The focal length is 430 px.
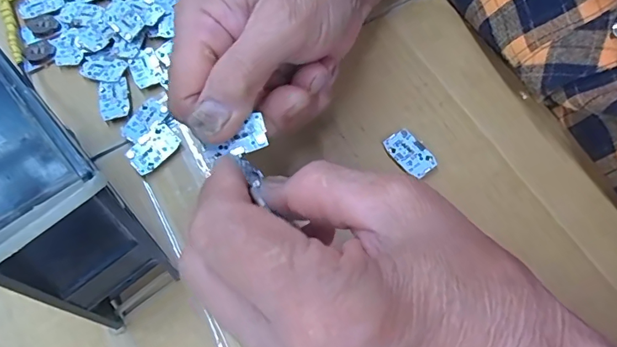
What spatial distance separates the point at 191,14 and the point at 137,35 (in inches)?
4.22

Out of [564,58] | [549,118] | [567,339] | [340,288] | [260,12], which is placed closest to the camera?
[340,288]

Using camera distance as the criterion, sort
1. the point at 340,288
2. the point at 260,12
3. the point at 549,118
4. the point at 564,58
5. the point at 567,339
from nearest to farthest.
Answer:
the point at 340,288, the point at 567,339, the point at 260,12, the point at 564,58, the point at 549,118

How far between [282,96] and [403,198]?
0.293 ft

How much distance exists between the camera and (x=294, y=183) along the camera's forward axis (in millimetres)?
158

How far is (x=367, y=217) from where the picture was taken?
0.139 m

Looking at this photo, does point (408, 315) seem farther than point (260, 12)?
No

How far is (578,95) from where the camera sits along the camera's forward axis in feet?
0.697

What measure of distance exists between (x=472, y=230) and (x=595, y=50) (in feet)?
0.449

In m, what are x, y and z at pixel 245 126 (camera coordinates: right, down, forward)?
(-0.028, -0.021, 0.191)

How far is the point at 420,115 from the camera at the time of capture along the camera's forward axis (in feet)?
0.852

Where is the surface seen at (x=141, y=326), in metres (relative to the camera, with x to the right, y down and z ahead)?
(-0.085, 0.078, 0.217)

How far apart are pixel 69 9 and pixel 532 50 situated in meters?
0.295

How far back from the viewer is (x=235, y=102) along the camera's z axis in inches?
7.26

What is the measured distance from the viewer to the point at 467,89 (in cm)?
26.6

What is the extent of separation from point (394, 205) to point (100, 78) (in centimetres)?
21.9

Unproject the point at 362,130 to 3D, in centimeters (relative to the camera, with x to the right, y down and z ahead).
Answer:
(3.3, -2.6, 25.8)

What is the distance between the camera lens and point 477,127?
0.844 ft

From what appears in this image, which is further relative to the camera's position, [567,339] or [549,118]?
[549,118]

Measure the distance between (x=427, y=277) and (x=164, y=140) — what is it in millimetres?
183

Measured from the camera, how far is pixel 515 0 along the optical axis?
239 mm

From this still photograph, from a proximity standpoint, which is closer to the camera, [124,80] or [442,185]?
[442,185]

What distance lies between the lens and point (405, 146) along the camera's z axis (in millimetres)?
247
